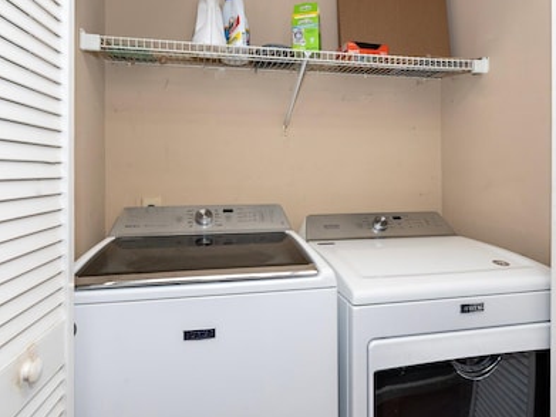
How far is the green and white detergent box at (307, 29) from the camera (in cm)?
201.0
